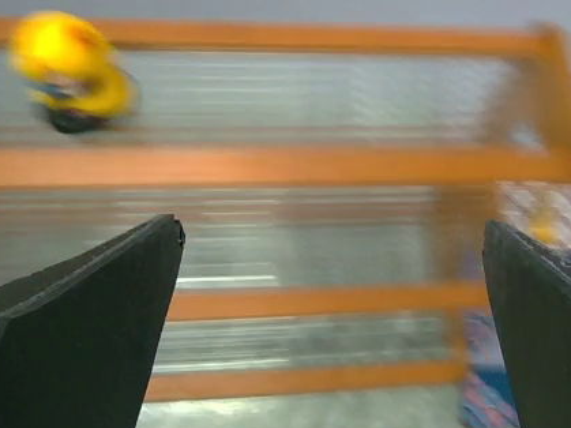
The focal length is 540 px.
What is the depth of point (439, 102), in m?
0.337
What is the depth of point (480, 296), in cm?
39.5
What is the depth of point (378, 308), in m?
0.383
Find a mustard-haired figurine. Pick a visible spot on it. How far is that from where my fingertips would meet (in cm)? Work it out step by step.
Where the fingertips would meet: pixel (331, 230), depth ≈ 14.9 cm
Mustard-haired figurine: pixel (64, 60), depth ≈ 22.6 cm
Forward = object depth - fingertip depth = 22.6 - 14.9 = 7.7 cm
Right of the fingertips ≈ -11.7 cm
Down from the fingertips ≈ -6.3 cm
Straight-line distance = √(forward² + right² + down²) = √(7.7² + (-11.7)² + (-6.3)²) = 15.4 cm
